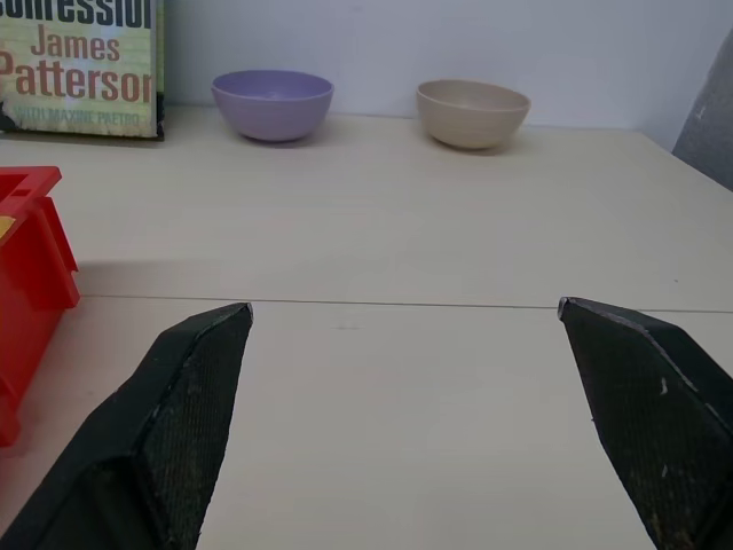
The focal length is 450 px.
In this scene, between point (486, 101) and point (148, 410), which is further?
point (486, 101)

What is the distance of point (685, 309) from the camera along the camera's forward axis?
325mm

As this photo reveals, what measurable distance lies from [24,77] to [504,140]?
52.9 cm

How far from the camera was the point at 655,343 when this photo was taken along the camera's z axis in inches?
2.82

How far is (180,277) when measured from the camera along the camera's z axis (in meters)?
0.301

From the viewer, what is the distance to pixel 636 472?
0.075m

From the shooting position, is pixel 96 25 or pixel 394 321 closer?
pixel 394 321

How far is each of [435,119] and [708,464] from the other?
1.715 ft

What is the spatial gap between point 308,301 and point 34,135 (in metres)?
0.409

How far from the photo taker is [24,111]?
45.8 cm

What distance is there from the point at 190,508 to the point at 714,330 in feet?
1.179

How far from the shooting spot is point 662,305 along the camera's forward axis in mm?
328

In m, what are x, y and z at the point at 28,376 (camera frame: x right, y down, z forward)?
(-0.163, 0.050, 0.219)

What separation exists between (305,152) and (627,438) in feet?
1.554

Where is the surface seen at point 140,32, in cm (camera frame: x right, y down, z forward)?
(-22.4, -24.7, 45.4)

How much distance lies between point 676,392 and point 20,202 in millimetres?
252

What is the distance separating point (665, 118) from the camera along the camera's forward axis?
0.687m

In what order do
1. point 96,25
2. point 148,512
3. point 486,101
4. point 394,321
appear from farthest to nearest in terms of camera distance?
point 486,101
point 96,25
point 394,321
point 148,512

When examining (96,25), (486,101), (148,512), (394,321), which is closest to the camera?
(148,512)

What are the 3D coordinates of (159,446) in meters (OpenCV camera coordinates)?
(-0.027, 0.023, 0.060)

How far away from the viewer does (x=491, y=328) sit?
0.290 metres

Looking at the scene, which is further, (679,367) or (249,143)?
(249,143)

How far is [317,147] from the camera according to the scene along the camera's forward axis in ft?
1.730
